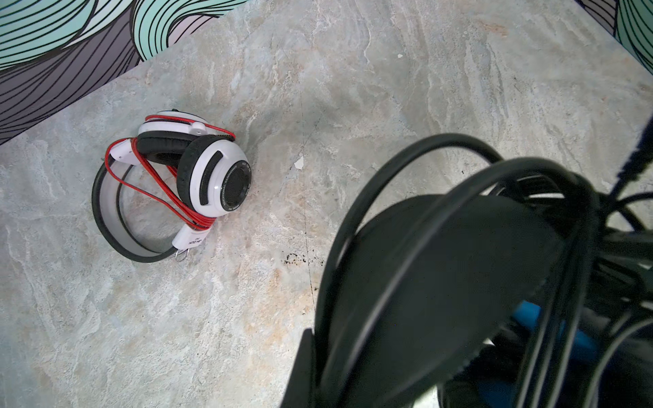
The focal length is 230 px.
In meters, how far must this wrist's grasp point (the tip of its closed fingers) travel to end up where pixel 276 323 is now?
0.25

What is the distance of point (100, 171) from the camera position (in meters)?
0.32

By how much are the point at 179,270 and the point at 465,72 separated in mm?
542

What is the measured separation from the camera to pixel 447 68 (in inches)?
15.21

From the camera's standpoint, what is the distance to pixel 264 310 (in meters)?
0.32

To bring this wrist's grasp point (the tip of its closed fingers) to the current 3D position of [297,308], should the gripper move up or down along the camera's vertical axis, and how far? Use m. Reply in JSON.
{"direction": "down", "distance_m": 0.079}

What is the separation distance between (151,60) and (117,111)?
10.3 centimetres

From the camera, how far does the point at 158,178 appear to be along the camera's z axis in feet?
0.94

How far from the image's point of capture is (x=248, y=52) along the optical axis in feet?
1.33

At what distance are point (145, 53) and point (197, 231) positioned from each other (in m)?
0.35

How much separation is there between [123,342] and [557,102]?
2.428 ft

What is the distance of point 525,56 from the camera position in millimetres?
385

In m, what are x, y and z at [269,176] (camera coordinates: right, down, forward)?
(-0.083, -0.049, 0.361)

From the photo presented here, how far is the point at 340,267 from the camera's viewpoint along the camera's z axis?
3.36 inches

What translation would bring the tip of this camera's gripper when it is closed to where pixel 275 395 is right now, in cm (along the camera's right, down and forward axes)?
(-6.0, 17.9, 21.0)

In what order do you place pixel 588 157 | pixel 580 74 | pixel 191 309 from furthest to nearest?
pixel 580 74
pixel 588 157
pixel 191 309

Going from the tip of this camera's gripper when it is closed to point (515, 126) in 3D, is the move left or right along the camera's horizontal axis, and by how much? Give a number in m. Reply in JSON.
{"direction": "right", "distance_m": 0.309}

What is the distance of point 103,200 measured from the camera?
32.8 cm

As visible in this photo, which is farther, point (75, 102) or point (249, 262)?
point (75, 102)

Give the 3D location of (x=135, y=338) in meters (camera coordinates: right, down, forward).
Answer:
(-0.262, 0.170, 0.323)

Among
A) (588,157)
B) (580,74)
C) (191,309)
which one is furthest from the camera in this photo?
(580,74)

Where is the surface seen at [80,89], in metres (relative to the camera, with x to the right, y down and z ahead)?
(-0.431, -0.201, 0.409)

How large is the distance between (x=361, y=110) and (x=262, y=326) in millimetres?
344

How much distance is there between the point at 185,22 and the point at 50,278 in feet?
1.48

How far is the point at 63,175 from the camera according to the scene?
37.4 cm

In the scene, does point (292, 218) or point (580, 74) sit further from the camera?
point (580, 74)
